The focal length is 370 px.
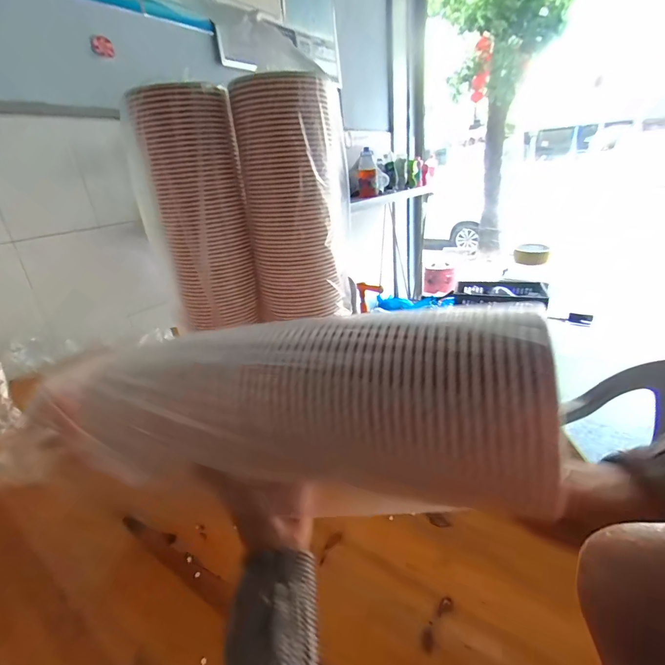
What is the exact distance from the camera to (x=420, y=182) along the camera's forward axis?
2.474 meters

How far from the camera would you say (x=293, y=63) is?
0.578 metres

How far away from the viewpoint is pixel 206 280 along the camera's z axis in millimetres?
676

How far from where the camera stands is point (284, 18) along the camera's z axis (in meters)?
1.675

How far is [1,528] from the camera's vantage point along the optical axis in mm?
553

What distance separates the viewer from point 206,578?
463mm

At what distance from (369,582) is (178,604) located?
226 mm

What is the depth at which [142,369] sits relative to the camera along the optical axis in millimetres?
376

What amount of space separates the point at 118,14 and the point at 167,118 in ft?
3.371

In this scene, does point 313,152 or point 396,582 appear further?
point 313,152

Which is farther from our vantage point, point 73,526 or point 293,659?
point 73,526

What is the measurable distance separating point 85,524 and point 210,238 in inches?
19.07

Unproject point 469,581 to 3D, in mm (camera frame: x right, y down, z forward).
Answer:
(159, 287, 428)

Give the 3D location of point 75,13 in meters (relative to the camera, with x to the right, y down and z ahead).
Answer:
(-0.791, -0.982, 1.143)

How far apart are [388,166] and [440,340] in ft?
7.318

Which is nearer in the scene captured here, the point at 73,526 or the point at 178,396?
the point at 178,396

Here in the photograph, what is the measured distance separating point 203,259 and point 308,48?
1802 mm

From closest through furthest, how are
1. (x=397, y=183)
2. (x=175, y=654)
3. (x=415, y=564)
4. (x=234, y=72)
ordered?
(x=175, y=654) → (x=415, y=564) → (x=234, y=72) → (x=397, y=183)

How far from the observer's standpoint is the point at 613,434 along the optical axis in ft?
5.677

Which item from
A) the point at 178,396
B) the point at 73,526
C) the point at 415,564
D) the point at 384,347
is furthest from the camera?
the point at 73,526

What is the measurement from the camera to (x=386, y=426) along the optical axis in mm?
274

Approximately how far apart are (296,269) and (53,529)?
0.554 m

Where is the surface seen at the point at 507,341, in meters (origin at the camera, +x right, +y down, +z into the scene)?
(0.123, 0.006, 0.261)
